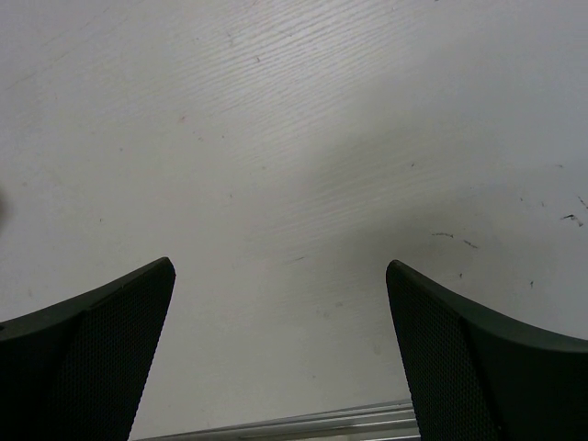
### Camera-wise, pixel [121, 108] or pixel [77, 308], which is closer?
Pixel [77, 308].

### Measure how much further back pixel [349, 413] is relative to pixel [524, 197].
About 88 millimeters.

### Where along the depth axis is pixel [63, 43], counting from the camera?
About 284 millimeters.

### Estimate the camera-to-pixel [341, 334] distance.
About 314 millimeters.

